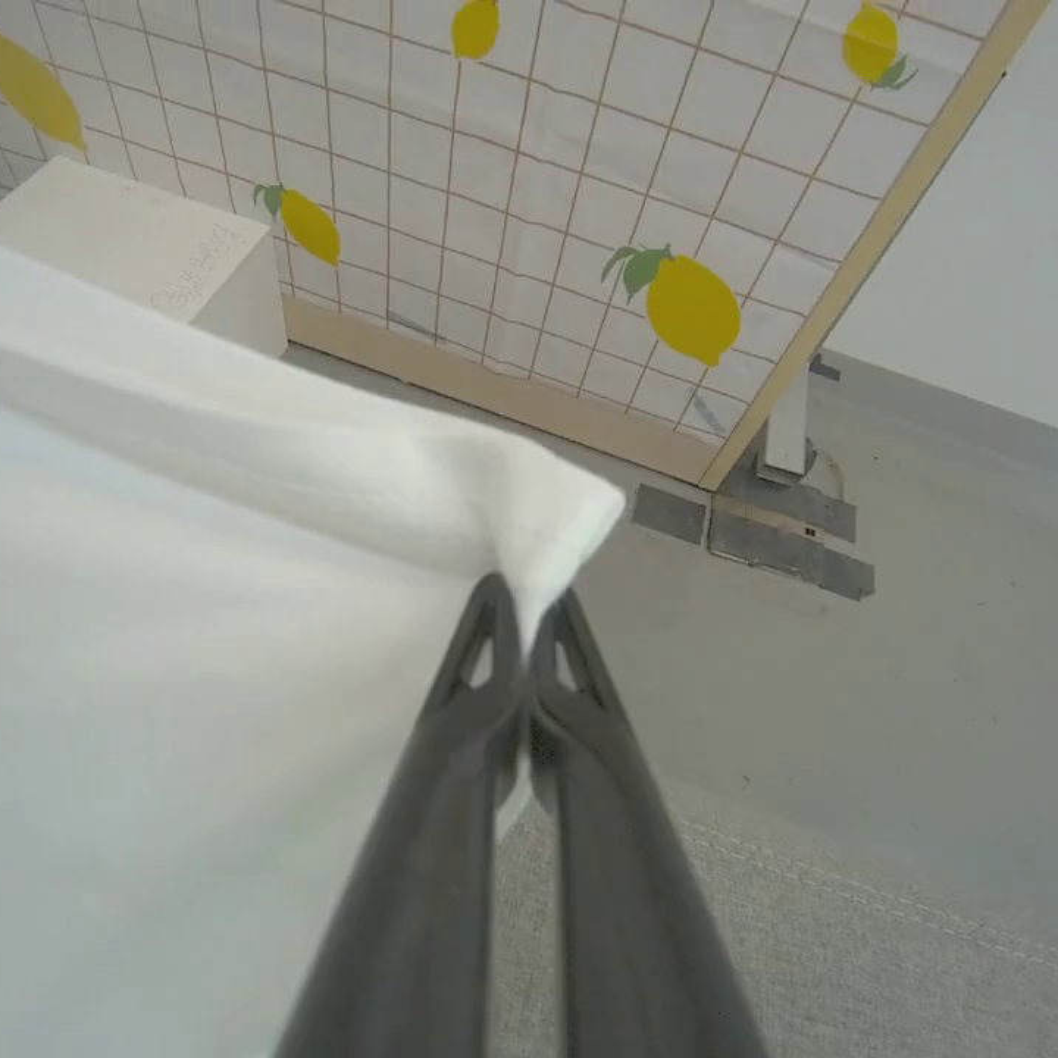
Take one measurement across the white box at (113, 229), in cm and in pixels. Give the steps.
Physical size ≈ 24.6 cm
Edges: (15, 191), (281, 296)
Apparent size = √((281 - 15)² + (296 - 191)²) = 286 px
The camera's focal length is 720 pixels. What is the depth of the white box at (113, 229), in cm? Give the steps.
Depth = focal length × physical size / apparent size = 720 × 24.6 / 286 = 61.9 cm
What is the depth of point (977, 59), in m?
0.387
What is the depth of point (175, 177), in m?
0.636
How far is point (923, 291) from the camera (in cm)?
69.3
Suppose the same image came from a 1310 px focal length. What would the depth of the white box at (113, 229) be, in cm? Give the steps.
Depth = focal length × physical size / apparent size = 1310 × 24.6 / 286 = 112.7 cm
